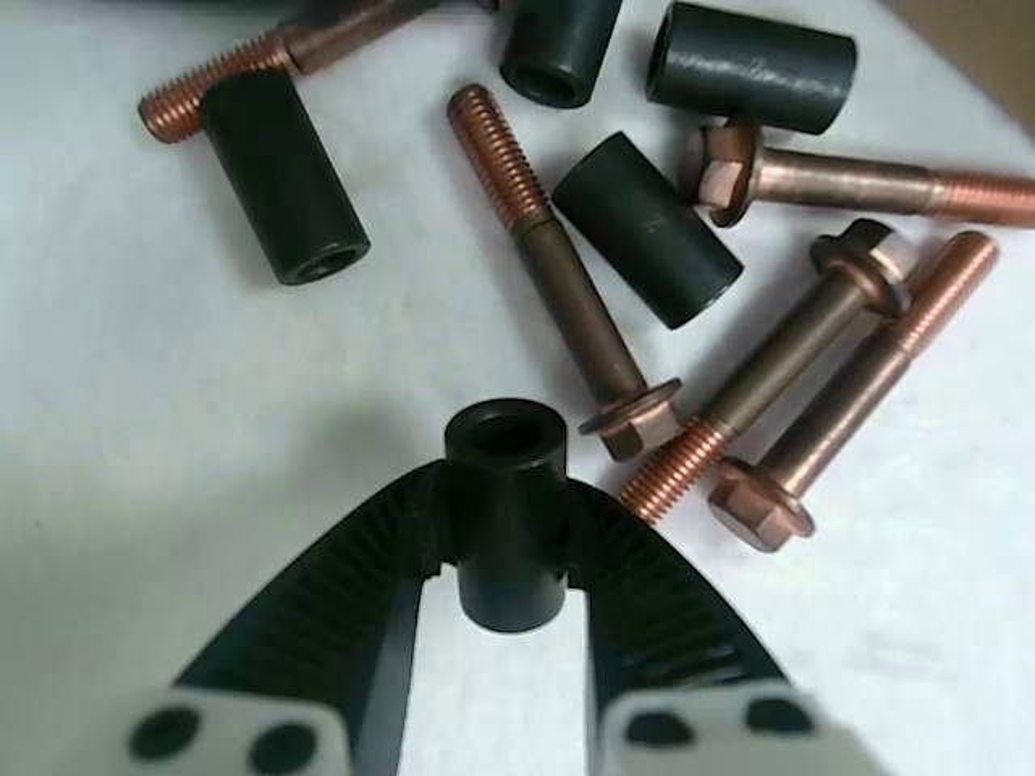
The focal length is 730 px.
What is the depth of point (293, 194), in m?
0.139
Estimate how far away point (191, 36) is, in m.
0.151
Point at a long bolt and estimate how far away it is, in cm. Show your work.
Location: (731, 170)
Endpoints: (683, 171), (966, 172)
Size in the image = √((966 - 683)² + (172 - 171)²) = 283 px
Physical size ≈ 5.9 cm
Distance from the camera = focal length · physical size / size in the image = 730 · 5.9 / 283 = 15.2 cm
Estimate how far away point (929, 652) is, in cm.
14.9
